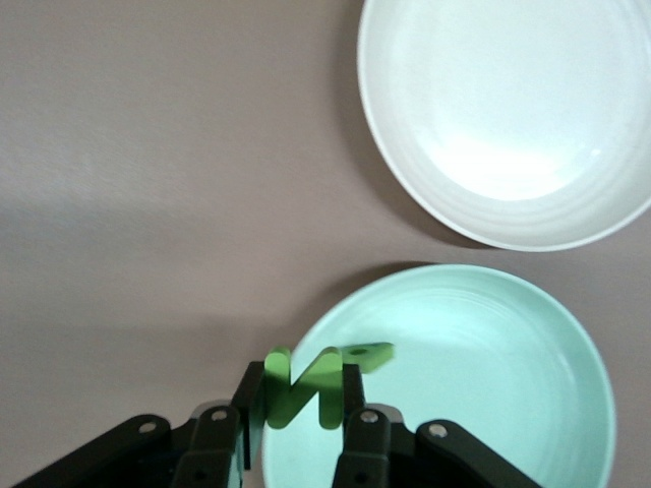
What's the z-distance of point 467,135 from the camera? 0.233 m
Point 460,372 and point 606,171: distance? 0.154 m
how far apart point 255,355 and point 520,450 0.176 m
